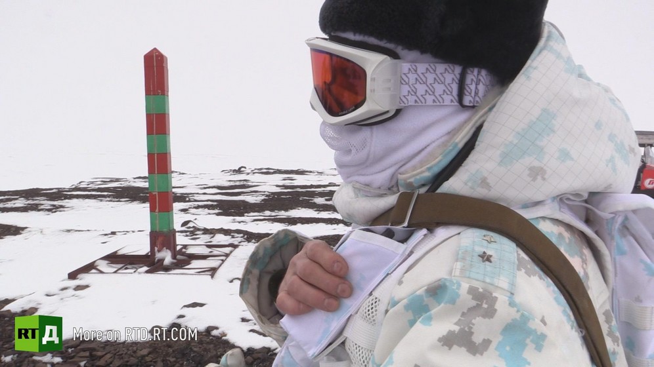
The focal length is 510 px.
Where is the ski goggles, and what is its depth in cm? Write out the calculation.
Location: (384, 83)
Edges: (313, 79), (492, 87)
Size in the image = √((492 − 313)² + (87 − 79)²) = 179 px
Real size ≈ 19.7 cm
Depth = focal length × real size / size in the image = 510 × 19.7 / 179 = 56.1 cm
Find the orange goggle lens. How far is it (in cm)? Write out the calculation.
Location: (338, 82)
Edges: (318, 50), (354, 110)
Size in the image = √((354 − 318)² + (110 − 50)²) = 70 px
Real size ≈ 8.3 cm
Depth = focal length × real size / size in the image = 510 × 8.3 / 70 = 60.5 cm
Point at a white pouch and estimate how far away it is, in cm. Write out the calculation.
Location: (362, 280)
Edges: (301, 345), (400, 229)
Size in the image = √((400 − 301)² + (345 − 229)²) = 153 px
Real size ≈ 16.2 cm
Depth = focal length × real size / size in the image = 510 × 16.2 / 153 = 54.0 cm
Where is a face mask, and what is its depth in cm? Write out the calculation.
Location: (392, 135)
Edges: (340, 173), (457, 104)
Size in the image = √((457 − 340)² + (173 − 104)²) = 136 px
Real size ≈ 15.1 cm
Depth = focal length × real size / size in the image = 510 × 15.1 / 136 = 56.6 cm
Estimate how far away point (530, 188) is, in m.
0.489
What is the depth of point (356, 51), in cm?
56.7
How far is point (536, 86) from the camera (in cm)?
49.8
